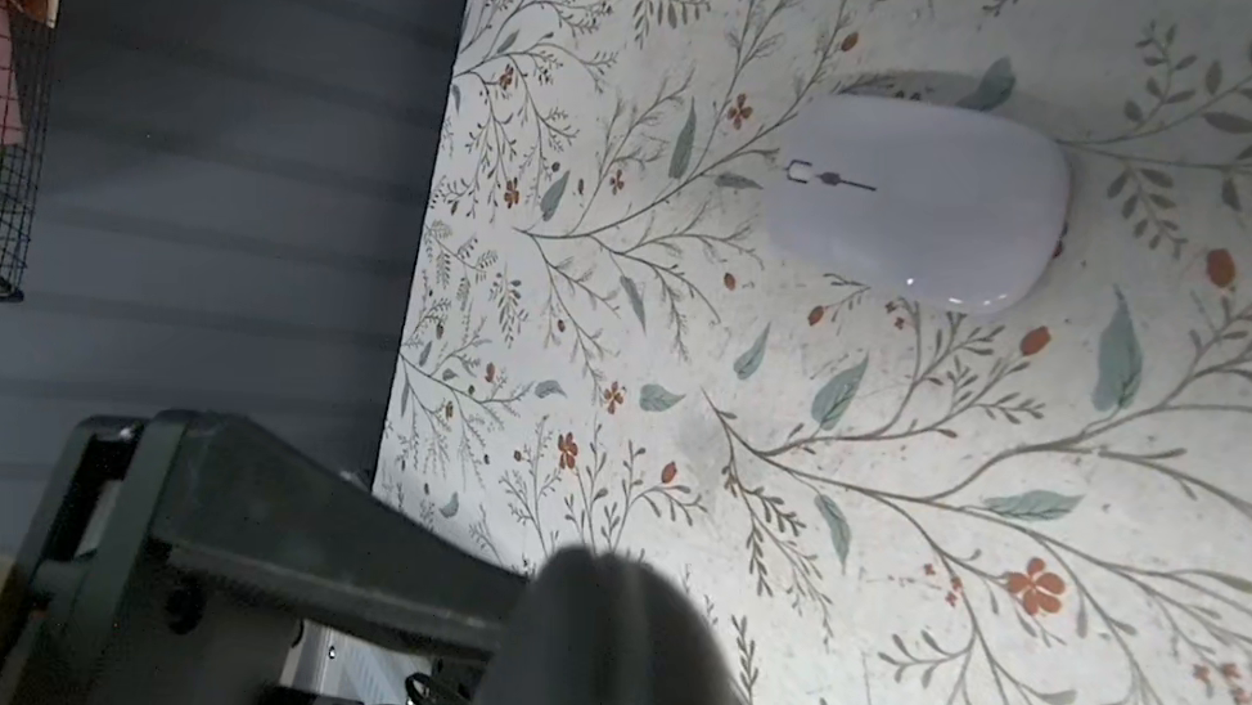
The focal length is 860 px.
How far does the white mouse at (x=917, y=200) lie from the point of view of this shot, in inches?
10.5 inches.

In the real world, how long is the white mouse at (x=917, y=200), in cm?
9.8 centimetres.

